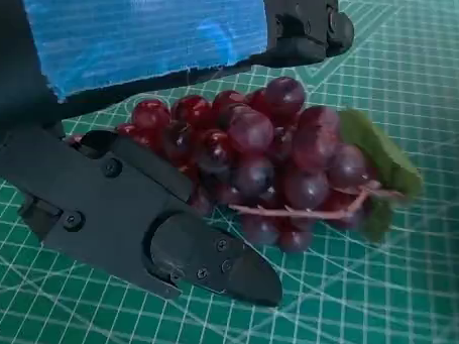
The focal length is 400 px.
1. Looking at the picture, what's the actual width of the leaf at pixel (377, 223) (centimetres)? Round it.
1
